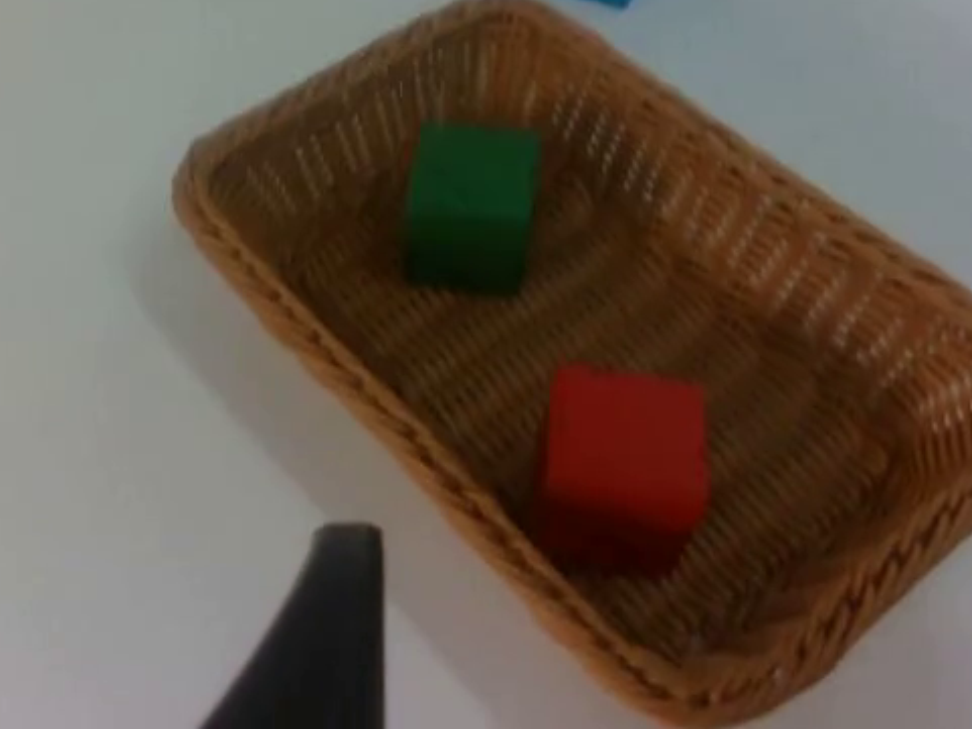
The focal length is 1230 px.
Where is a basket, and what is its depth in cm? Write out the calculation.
Position in the image: (255, 265)
Edge pixels: (366, 47), (895, 601)
Size in the image = sqrt((895 - 366)**2 + (601 - 47)**2) = 766 px
Actual size ~ 29.3 cm
Distance from the camera = focal length * actual size / size in the image = 1230 * 29.3 / 766 = 47.0 cm
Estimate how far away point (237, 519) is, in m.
0.46
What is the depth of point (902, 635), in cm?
42.5
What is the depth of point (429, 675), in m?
0.42
